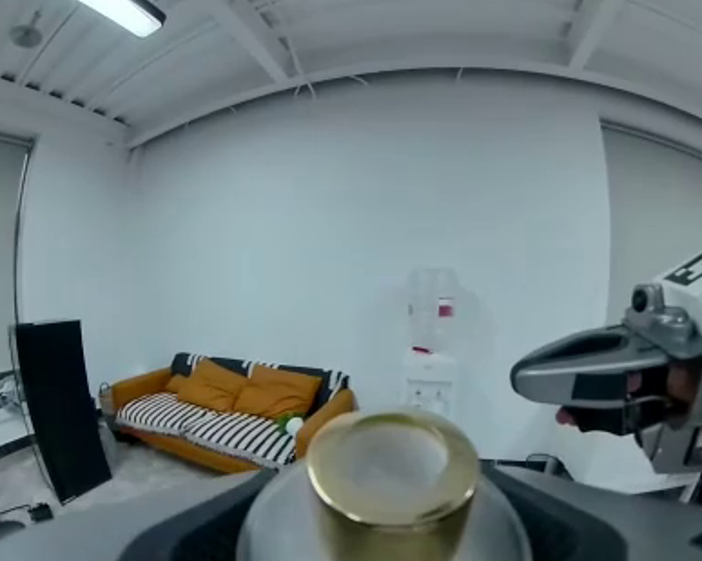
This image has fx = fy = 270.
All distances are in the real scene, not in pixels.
How far from the point at (418, 298) is the point at (273, 175)? Reply in plain English.
=> I'd say 1.50 m.
How far from the point at (548, 264) is the point at (438, 144)? Reply in plain English.
=> I'd say 1.07 m.
How far from the point at (390, 191) is the point at (309, 200)? Reply in plain English.
=> I'd say 0.59 m.
What's the camera depth reading for the point at (548, 264)? Reply in plain English.
=> I'd estimate 1.50 m.
Let me know the depth of the point at (438, 144). Reply in plain English.
=> It's 1.77 m away.
